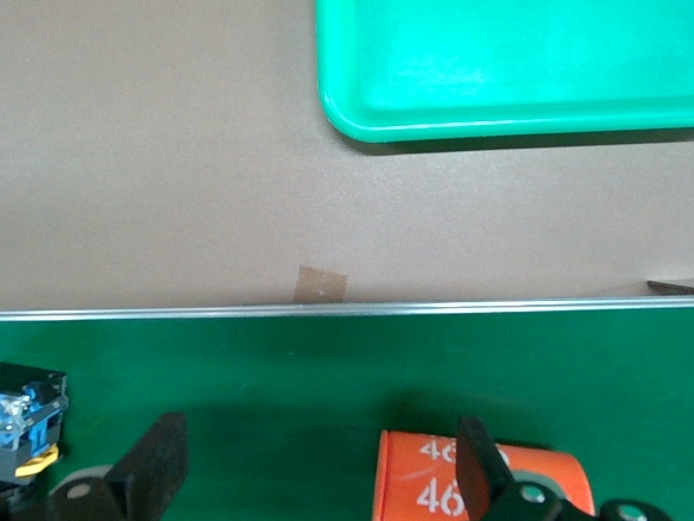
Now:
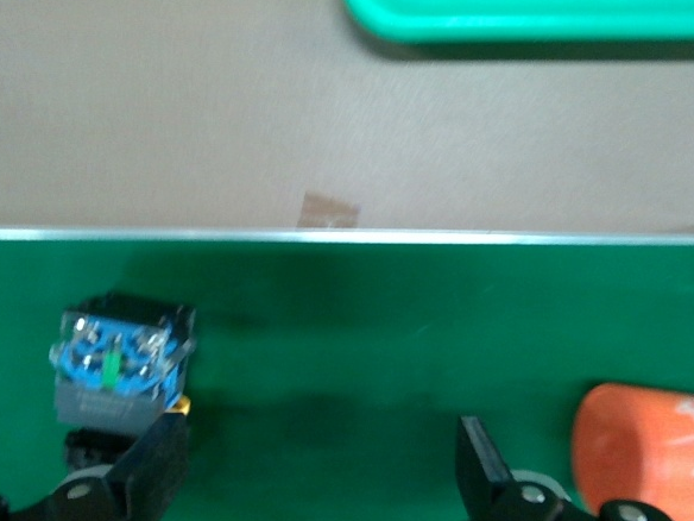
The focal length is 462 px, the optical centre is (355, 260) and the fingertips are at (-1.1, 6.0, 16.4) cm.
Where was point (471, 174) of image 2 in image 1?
[440, 245]
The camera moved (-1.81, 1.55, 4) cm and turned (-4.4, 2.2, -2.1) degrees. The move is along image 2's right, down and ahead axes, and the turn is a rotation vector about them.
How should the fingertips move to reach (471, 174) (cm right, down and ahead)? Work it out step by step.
In image 1: (440, 245)
Lens distortion: small
Without the rotation = (440, 245) rotated by (4.4, -2.2, 2.1) degrees = (423, 212)
Parallax in x = 423 - 471 = -48 px
Pixels from centre = 423 - 355 = 68 px
Depth = (focal length × move right - pixels from centre × move ahead) / parallax = (462 × (-1.81) - 68 × 4) / (-48) = (-836.22 - 272) / (-48) = -1108.22 / (-48) = 23.1 cm
Right of the camera = (x - centre x) × depth / focal length = (471 - 355) × 23.1 / 462 = 5.8 cm
Down from the camera = (y - centre y) × depth / focal length = (174 - 260) × 23.1 / 462 = -4.3 cm
Offset = (right, down, depth) - fingertips = (5.8, -4.3, 23.1) - (-1.1, 6.0, 16.4) = (6.9, -10.3, 6.7) cm
Between the fingers? no
